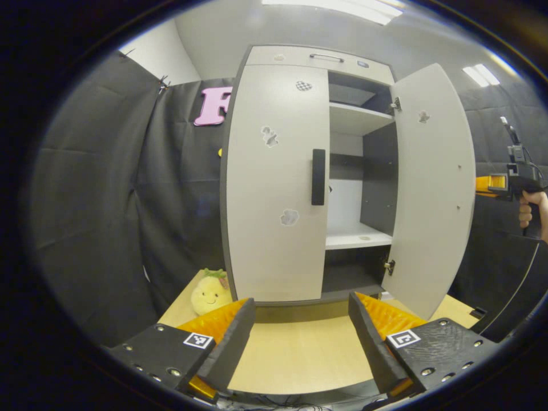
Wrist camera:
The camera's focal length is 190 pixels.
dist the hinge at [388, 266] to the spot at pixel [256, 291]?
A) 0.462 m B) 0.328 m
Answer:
A
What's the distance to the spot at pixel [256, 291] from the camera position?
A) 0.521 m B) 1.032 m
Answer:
A
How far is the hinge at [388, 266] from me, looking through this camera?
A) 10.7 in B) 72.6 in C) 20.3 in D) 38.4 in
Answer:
C
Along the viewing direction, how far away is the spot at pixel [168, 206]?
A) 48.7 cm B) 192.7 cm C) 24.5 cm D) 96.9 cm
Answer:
D
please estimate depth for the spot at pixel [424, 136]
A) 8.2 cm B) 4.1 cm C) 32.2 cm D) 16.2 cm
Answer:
C
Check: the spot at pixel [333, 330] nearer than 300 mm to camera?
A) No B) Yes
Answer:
A
